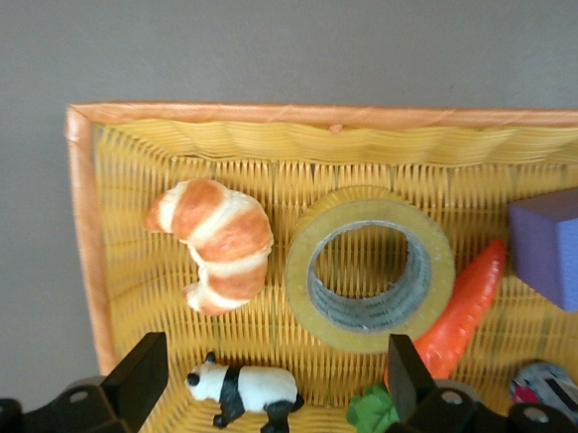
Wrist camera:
<question>How far ahead of the fingertips, along the approach axis, is the tape at pixel x=359, y=326? I need it in inches.</question>
<answer>about 4.1 in</answer>
<question>How far ahead of the fingertips, along the approach axis, is the croissant at pixel x=222, y=225? I need it in inches.</question>
<answer>about 3.5 in</answer>
<question>How far ahead of the fingertips, along the approach axis, is the basket at pixel x=458, y=162? I need it in inches.</question>
<answer>about 4.8 in</answer>
<question>Say the move that gets the fingers lined up with the basket at pixel x=458, y=162. I need it in inches.</question>
<answer>4.9 in to the right / 3.5 in up</answer>
<question>aligned with the tape at pixel x=359, y=326 within 1.1 in?</question>
<answer>no</answer>
